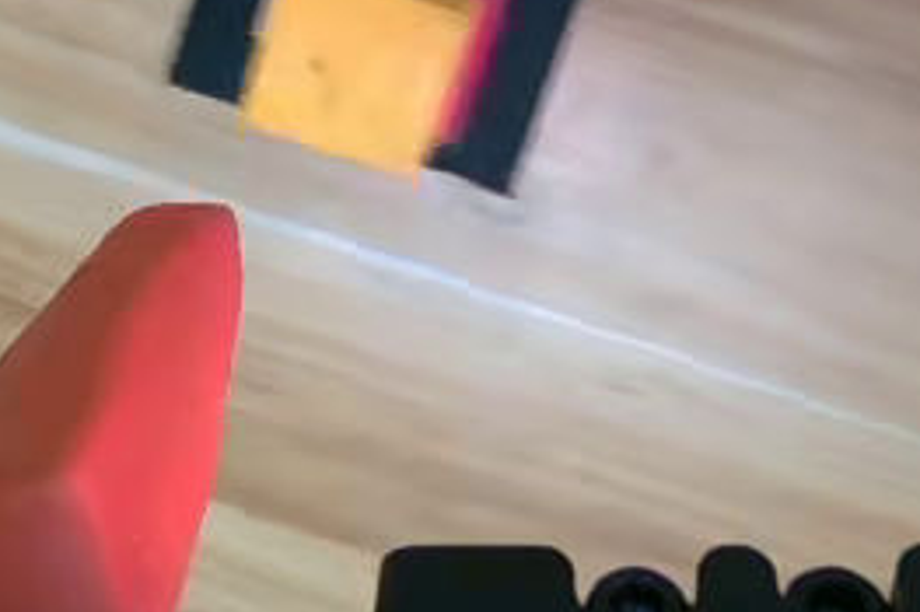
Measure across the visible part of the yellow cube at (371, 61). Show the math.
Actual size ≈ 4.5 cm
Edges: (268, 26), (460, 92)
Size in the image = √((460 − 268)² + (92 − 26)²) = 203 px
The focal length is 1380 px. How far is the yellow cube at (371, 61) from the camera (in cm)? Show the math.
Distance from the camera = focal length × actual size ÷ size in the image = 1380 × 4.5 ÷ 203 = 30.6 cm
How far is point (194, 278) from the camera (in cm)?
12.6
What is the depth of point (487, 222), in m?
0.39
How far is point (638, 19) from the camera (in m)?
0.37
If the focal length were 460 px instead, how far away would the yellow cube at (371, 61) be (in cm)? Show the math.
Distance from the camera = focal length × actual size ÷ size in the image = 460 × 4.5 ÷ 203 = 10.2 cm
